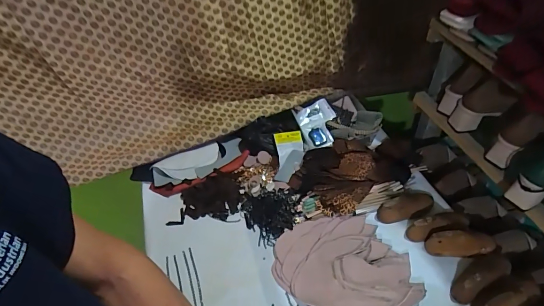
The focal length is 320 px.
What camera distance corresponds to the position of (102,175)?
84.1 centimetres

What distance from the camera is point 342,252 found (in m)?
0.648

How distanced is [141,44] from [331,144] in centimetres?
53.1

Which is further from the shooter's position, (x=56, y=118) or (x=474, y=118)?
(x=56, y=118)

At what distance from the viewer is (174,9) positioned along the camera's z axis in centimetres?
72.9

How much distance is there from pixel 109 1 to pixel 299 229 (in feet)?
2.113

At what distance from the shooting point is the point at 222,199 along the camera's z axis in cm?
79.2

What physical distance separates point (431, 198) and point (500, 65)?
314 millimetres

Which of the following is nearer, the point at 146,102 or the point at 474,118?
the point at 474,118

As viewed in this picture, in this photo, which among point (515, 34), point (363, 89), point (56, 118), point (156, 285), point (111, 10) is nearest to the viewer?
point (156, 285)

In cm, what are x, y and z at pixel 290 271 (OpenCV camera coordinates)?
(3.8, 24.2, 65.3)

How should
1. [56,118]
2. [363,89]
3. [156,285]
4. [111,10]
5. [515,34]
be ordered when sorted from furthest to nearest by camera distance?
[363,89] > [56,118] > [111,10] > [515,34] > [156,285]

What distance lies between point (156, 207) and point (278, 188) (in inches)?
12.29

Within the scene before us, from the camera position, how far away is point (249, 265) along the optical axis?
67.3cm

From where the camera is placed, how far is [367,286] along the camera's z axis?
59.3 cm

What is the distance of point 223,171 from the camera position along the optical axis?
0.840m

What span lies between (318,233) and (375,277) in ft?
0.467

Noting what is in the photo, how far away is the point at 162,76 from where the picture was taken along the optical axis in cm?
82.9

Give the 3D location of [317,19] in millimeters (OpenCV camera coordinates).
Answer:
(122, -354, 852)

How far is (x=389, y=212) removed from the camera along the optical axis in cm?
72.2

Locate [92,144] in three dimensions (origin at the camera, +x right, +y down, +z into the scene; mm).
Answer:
(-495, -22, 878)

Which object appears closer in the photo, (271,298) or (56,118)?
(271,298)

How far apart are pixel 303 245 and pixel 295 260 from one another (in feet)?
0.124
